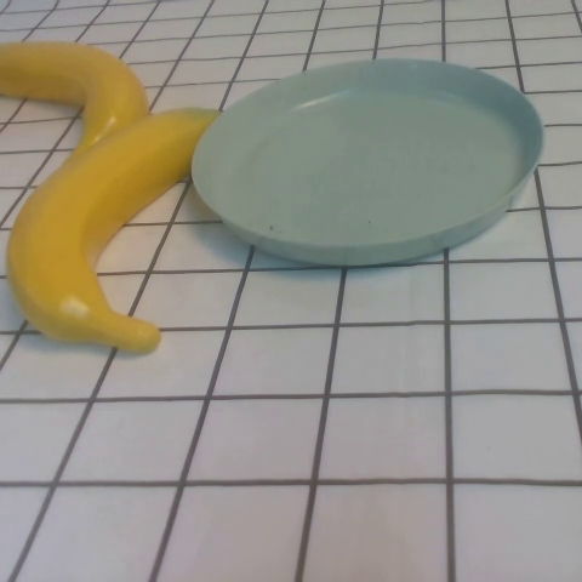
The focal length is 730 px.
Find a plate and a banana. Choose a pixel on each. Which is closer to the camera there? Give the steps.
Plate: at (365, 163), depth ≈ 40.6 cm
Banana: at (70, 217), depth ≈ 33.3 cm
Comparison: 33.3 < 40.6
Closer: banana
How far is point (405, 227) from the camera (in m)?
0.36
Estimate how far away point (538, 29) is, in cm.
52.7
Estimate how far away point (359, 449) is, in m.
0.27
